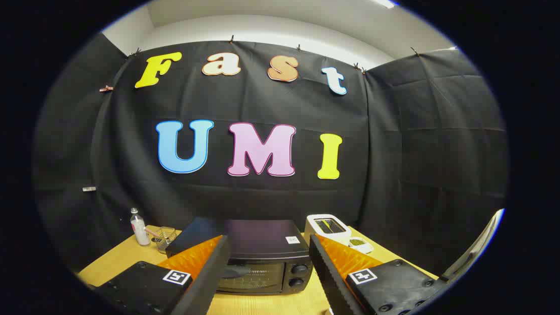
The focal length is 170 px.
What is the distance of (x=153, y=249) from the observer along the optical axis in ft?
1.337

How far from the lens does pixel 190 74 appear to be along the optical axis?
759 mm

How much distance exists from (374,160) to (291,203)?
67.3 centimetres

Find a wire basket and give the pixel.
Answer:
(165, 238)

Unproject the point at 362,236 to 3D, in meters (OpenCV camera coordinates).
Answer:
(0.402, 0.417, 0.627)

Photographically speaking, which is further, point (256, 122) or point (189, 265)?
point (256, 122)

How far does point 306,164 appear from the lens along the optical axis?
3.000 feet

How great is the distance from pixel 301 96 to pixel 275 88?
0.165m

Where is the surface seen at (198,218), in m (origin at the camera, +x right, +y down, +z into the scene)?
(-0.250, 0.215, 0.433)

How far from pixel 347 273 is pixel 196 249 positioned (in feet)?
0.373

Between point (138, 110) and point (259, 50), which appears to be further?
point (259, 50)

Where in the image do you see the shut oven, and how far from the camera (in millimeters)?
(257, 259), 264 millimeters

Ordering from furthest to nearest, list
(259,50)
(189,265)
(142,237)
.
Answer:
1. (259,50)
2. (142,237)
3. (189,265)

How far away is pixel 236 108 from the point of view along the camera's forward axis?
2.715 feet

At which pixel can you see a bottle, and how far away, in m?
(138, 227), 0.393 m

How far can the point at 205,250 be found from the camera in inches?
4.02

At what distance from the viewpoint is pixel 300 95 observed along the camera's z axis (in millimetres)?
946

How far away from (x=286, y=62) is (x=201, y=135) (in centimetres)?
77.2

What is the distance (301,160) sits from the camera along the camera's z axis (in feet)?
2.976

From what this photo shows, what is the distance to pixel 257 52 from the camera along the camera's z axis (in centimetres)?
88.6
